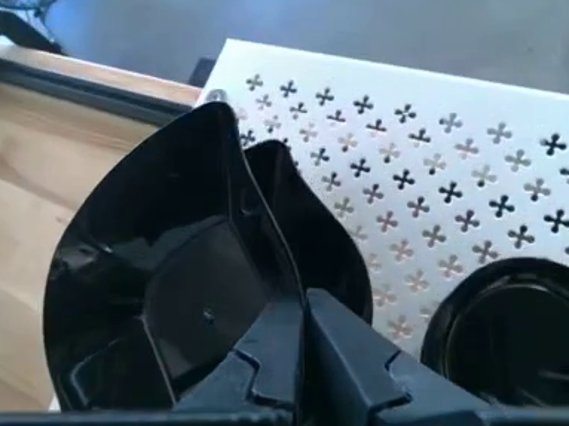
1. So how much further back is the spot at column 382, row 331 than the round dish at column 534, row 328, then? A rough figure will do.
2 cm
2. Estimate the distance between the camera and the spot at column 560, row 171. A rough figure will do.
15 cm
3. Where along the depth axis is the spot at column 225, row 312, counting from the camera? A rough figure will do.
14 cm
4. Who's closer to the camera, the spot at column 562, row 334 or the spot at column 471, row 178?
The spot at column 562, row 334
